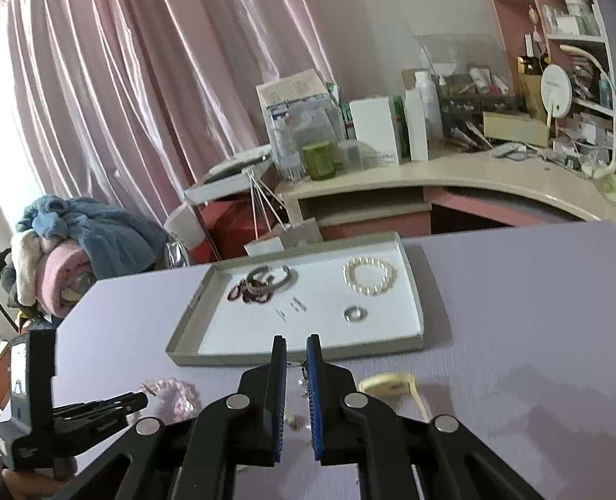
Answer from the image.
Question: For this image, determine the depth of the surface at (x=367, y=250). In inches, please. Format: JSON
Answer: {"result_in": 16.4}

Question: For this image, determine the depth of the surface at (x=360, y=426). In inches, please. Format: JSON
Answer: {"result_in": 2.5}

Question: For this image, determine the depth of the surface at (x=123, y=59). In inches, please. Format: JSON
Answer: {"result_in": 31.5}

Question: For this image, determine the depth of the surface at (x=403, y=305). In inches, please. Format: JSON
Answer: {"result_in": 12.5}

